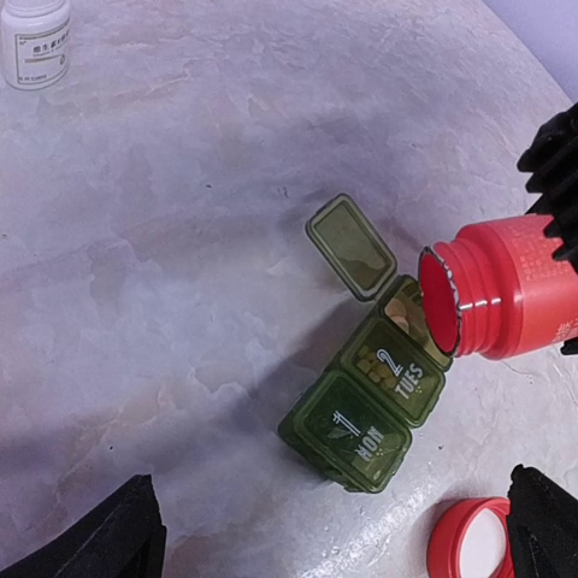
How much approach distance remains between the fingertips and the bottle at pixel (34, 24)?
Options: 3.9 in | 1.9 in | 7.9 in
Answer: 3.9 in
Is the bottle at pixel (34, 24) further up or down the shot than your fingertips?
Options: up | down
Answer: up
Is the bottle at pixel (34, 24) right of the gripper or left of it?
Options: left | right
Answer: left
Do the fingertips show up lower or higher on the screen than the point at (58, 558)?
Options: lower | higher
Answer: higher
